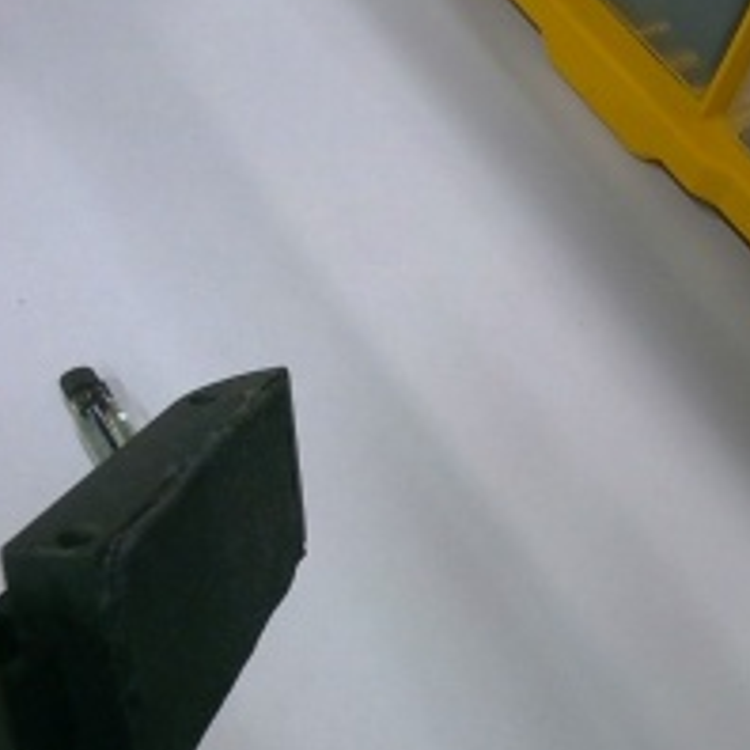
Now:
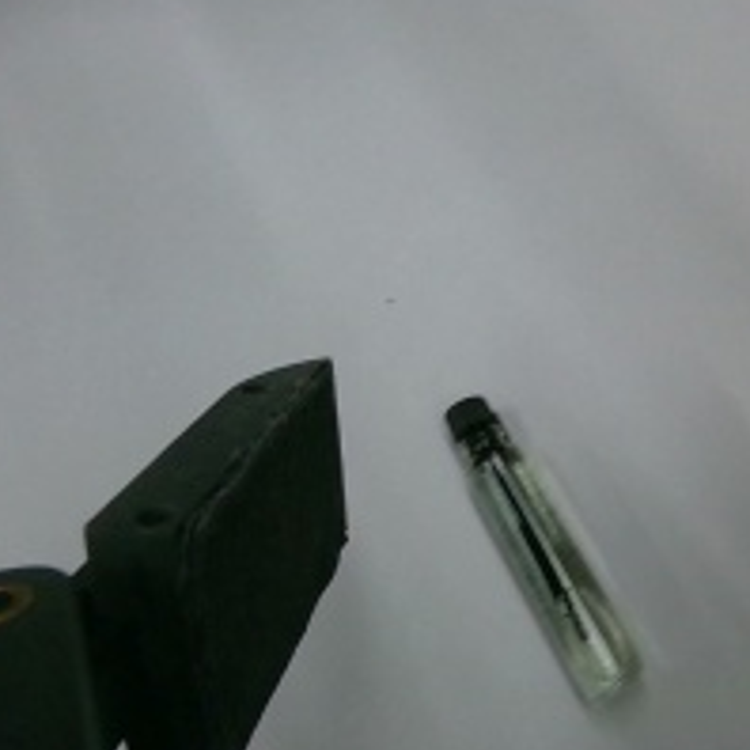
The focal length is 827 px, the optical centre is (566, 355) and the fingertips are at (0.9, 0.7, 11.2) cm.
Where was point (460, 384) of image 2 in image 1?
[73, 359]
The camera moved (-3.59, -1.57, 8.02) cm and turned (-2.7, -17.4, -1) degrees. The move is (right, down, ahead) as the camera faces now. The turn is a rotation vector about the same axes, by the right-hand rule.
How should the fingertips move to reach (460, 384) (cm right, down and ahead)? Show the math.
In image 1: (73, 359)
Lens distortion: small
Corrected for the turn = (73, 359) rotated by (2.7, 17.4, 1) degrees = (369, 316)
Shift in x = 369 - 460 = -91 px
Pixels from centre = 369 - 566 = -197 px
Depth = (focal length * move right - pixels from centre * move ahead) / shift = (827 * (-3.59) - (-197) * 8.02) / (-91) = (-2968.93 - (-1579.94)) / (-91) = -1388.99 / (-91) = 15.3 cm
Right of the camera = (x - centre x) * depth / focal length = (460 - 566) * 15.3 / 827 = -2.0 cm
Down from the camera = (y - centre y) * depth / focal length = (384 - 355) * 15.3 / 827 = 0.5 cm
From the fingertips = (right, down, depth) - fingertips = (-2.0, 0.5, 15.3) - (0.9, 0.7, 11.2) = (-2.9, -0.2, 4.1) cm
Between the fingers? no
